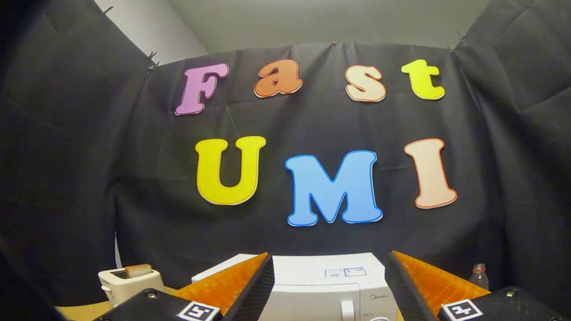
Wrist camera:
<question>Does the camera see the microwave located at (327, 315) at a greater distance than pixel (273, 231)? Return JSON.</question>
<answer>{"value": false}</answer>
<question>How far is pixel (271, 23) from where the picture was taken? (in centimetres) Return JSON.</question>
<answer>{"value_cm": 222}</answer>
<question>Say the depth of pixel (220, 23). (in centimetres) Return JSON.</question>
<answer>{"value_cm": 225}</answer>
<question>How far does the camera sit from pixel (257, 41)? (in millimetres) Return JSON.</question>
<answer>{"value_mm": 2480}</answer>
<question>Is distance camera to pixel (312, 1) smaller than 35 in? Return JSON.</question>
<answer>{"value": false}</answer>
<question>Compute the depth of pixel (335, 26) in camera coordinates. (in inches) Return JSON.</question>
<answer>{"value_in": 83}</answer>
